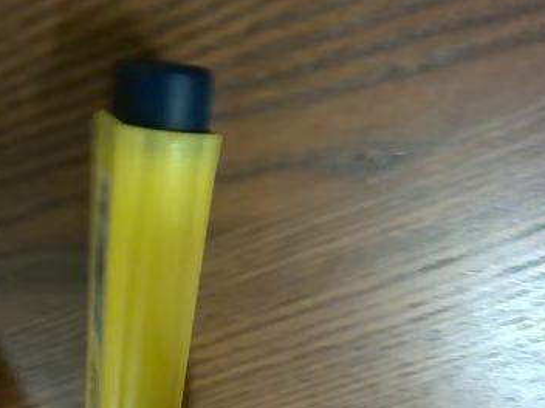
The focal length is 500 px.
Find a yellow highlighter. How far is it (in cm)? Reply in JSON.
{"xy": [155, 155], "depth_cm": 7.7}
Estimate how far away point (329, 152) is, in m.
0.09
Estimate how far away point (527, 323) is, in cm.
9.8
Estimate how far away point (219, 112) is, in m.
0.09
